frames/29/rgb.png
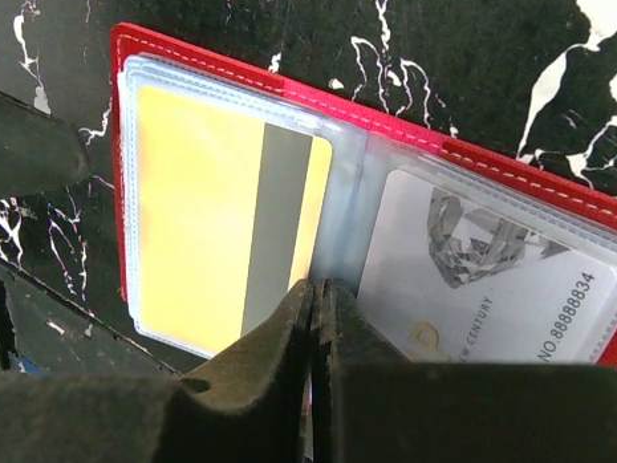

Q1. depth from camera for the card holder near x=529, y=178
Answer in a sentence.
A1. Looking through the camera, the card holder near x=529, y=178 is about 0.108m away.

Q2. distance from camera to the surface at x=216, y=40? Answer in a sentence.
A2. The surface at x=216, y=40 is at a depth of 0.140m.

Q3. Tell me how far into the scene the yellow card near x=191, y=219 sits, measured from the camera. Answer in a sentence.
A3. The distance from the camera to the yellow card near x=191, y=219 is 0.157m.

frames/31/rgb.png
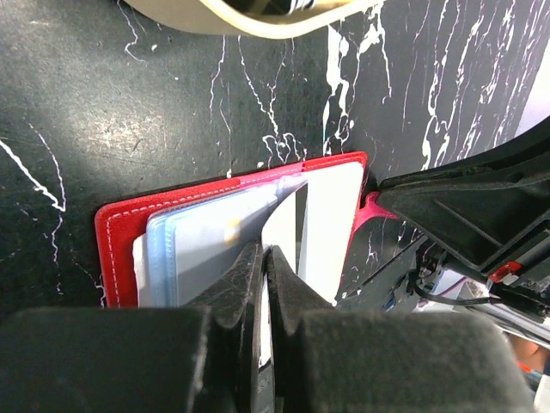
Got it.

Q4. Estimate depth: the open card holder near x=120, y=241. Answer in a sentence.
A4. From the viewpoint of this photo, the open card holder near x=120, y=241 is 0.114m away.

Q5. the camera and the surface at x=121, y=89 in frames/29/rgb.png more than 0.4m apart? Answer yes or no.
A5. No

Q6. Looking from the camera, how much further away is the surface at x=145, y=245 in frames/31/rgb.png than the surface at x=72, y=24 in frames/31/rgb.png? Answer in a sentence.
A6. The surface at x=145, y=245 in frames/31/rgb.png sits deeper in the scene than the surface at x=72, y=24 in frames/31/rgb.png, by 0.035m.

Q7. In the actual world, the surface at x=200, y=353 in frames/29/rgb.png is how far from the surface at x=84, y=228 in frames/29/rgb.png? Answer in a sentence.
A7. The distance of the surface at x=200, y=353 in frames/29/rgb.png from the surface at x=84, y=228 in frames/29/rgb.png is about 0.072m.

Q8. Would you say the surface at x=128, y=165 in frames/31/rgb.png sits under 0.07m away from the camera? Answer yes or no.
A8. No

